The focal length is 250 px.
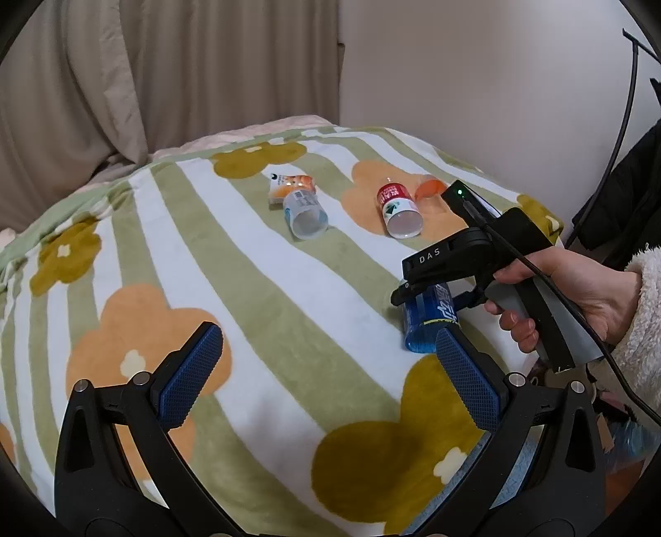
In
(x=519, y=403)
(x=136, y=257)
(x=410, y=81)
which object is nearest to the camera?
(x=519, y=403)

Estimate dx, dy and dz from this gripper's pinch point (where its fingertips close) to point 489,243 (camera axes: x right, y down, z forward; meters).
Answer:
(0.117, -0.044, 0.030)

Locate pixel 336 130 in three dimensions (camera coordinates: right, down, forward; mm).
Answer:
(21, -431, 795)

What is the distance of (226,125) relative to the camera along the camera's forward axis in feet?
2.825

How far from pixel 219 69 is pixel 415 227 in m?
0.883

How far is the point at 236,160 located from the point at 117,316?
1.432ft

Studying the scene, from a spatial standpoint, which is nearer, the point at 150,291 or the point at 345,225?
the point at 150,291

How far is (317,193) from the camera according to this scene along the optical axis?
490 millimetres

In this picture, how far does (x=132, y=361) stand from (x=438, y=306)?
0.364m

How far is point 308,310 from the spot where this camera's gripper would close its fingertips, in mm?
177

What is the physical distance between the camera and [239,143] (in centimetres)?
73.1

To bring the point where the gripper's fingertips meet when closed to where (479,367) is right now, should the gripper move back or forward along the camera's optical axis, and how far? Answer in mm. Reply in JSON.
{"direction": "back", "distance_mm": 57}

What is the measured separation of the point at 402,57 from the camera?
28.32 inches

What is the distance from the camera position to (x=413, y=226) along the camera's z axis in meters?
0.400

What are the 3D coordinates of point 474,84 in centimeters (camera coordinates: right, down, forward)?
(47.5, -57.3, 59.9)

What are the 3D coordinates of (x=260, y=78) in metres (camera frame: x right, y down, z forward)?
(-0.281, -0.714, 0.811)

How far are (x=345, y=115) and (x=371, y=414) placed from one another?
120.4 centimetres

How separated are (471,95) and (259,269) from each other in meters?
0.847

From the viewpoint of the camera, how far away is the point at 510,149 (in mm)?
630

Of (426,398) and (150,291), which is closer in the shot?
(426,398)

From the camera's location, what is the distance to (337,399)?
0.726 feet

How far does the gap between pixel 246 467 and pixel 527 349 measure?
254 mm

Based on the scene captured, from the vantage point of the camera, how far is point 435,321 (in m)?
0.231

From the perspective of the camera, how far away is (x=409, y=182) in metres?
0.527

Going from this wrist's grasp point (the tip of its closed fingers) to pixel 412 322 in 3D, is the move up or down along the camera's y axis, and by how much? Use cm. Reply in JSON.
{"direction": "down", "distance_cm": 3.3}

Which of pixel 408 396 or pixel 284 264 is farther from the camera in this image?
pixel 284 264

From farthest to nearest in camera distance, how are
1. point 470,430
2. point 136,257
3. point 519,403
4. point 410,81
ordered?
1. point 410,81
2. point 136,257
3. point 470,430
4. point 519,403
